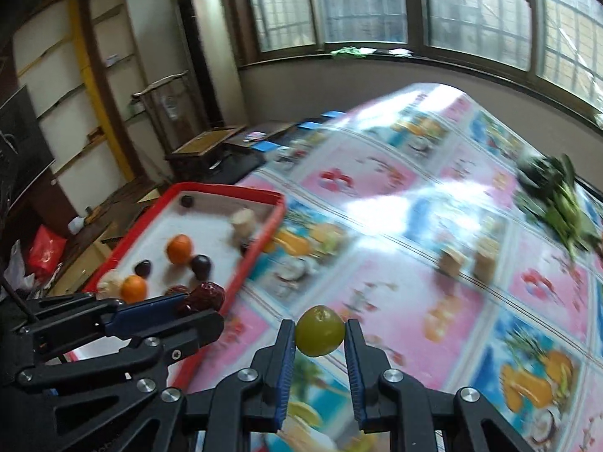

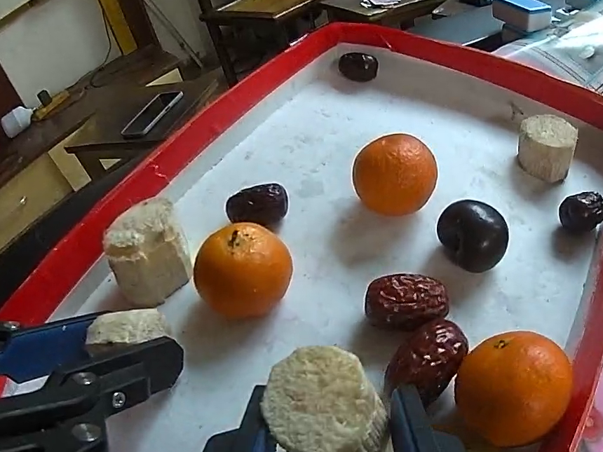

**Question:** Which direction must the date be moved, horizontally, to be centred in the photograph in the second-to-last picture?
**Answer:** Right.

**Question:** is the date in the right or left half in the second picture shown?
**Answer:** Right.

